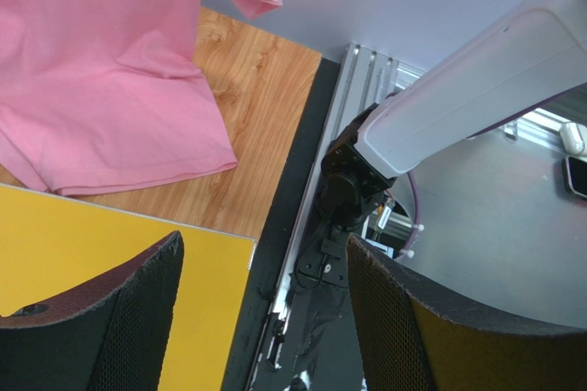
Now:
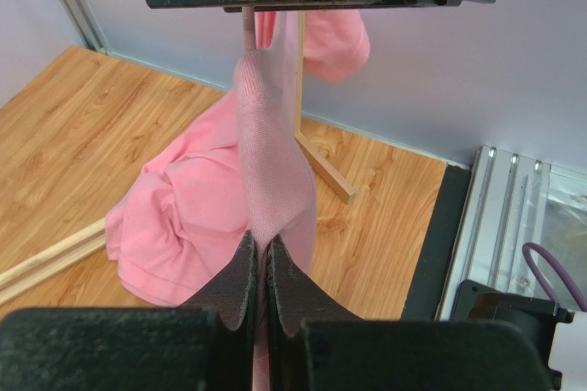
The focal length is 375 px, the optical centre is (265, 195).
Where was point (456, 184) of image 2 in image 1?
[328, 73]
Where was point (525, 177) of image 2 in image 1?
[380, 69]
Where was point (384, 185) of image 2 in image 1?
[270, 68]
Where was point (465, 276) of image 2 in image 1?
[333, 139]
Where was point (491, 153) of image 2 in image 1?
[356, 51]
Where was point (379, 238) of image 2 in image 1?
[265, 109]
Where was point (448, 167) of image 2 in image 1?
[323, 59]
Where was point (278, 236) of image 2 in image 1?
moved
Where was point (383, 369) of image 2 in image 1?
on the gripper
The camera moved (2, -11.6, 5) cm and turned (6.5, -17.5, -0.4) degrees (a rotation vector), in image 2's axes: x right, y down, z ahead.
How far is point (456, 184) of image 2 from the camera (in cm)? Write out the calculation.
Same point in image 1: (328, 73)
Lens distortion: small
Corrected for the turn = (328, 73) rotated by (-6.5, 17.5, 0.4) degrees = (453, 110)
Parallax in y = 110 - 184 = -74 px
Pixels from centre = 110 - 195 = -85 px
Depth = (focal length * move down - pixels from centre * move ahead) / parallax = (375 * (-11.6) - (-85) * 5) / (-74) = (-4350 - (-425)) / (-74) = -3925 / (-74) = 53.0 cm
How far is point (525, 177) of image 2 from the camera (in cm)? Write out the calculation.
Same point in image 1: (380, 69)
Lens distortion: small
Corrected for the turn = (380, 69) rotated by (-6.5, 17.5, 0.4) degrees = (517, 101)
Parallax in y = 101 - 177 = -76 px
Pixels from centre = 101 - 195 = -94 px
Depth = (focal length * move down - pixels from centre * move ahead) / parallax = (375 * (-11.6) - (-94) * 5) / (-76) = (-4350 - (-470)) / (-76) = -3880 / (-76) = 51.1 cm
